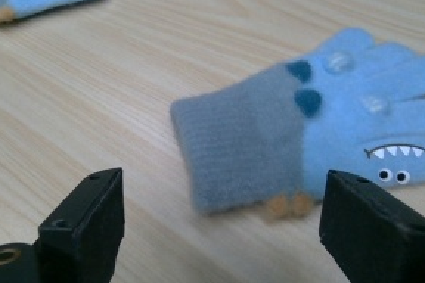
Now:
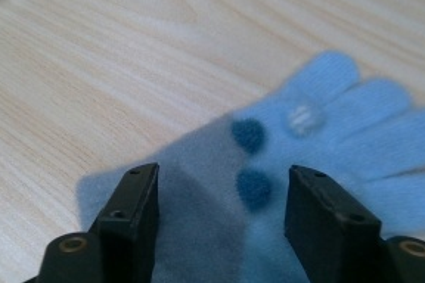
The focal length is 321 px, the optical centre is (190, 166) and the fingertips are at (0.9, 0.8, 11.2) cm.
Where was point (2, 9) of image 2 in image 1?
[100, 12]
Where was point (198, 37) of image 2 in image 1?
[250, 24]
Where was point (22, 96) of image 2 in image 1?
[118, 63]
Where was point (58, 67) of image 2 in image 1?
[145, 44]
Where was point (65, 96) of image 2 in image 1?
[151, 62]
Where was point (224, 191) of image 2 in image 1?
[285, 105]
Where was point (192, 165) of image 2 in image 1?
[258, 92]
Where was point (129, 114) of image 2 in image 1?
[202, 71]
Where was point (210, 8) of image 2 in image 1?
[257, 7]
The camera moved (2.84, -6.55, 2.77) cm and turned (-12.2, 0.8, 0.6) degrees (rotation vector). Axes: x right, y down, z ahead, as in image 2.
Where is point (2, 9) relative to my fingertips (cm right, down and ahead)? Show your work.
In image 1: (100, 12)
Lens distortion: small
Corrected for the turn = (100, 12) rotated by (12.2, -0.8, -0.6) degrees = (80, -83)
Disparity in y = -83 - 9 = -92 px
Pixels from centre = -83 - 166 = -249 px
Depth = (focal length · move down - pixels from centre · move ahead) / disparity = (321 · (-6.55) - (-249) · 2.77) / (-92) = (-2102.55 - (-689.73)) / (-92) = -1412.82 / (-92) = 15.4 cm
Right of the camera ≈ -9.2 cm
Down from the camera ≈ -7.6 cm
Offset = (right, down, depth) - fingertips = (-9.2, -7.6, 15.4) - (0.9, 0.8, 11.2) = (-10.1, -8.4, 4.2) cm
Would closing now pinch that exact spot? no
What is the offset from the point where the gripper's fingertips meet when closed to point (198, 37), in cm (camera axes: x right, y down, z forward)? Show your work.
In image 1: (250, 24)
Lens distortion: small
Corrected for the turn = (250, 24) rotated by (12.2, -0.8, -0.6) degrees = (251, -68)
Disparity in y = -68 - 37 = -105 px
Pixels from centre = -68 - 166 = -234 px
Depth = (focal length · move down - pixels from centre · move ahead) / disparity = (321 · (-6.55) - (-234) · 2.77) / (-105) = (-2102.55 - (-648.18)) / (-105) = -1454.37 / (-105) = 13.9 cm
Right of the camera = (x - centre x) · depth / focal length = (198 - 190) · 13.9 / 321 = 0.3 cm
Down from the camera = (y - centre y) · depth / focal length = (37 - 166) · 13.9 / 321 = -5.6 cm
Offset = (right, down, depth) - fingertips = (0.3, -5.6, 13.9) - (0.9, 0.8, 11.2) = (-0.6, -6.4, 2.7) cm
Would closing now pinch that exact spot? no
